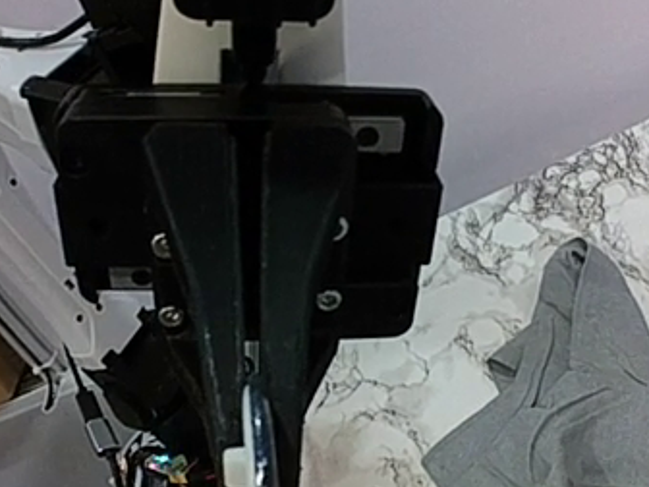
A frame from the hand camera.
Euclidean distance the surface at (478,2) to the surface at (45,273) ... 0.467 m.
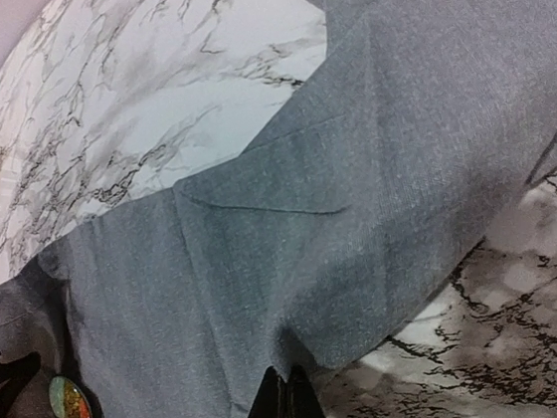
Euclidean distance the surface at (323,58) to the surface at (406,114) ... 0.046 m.
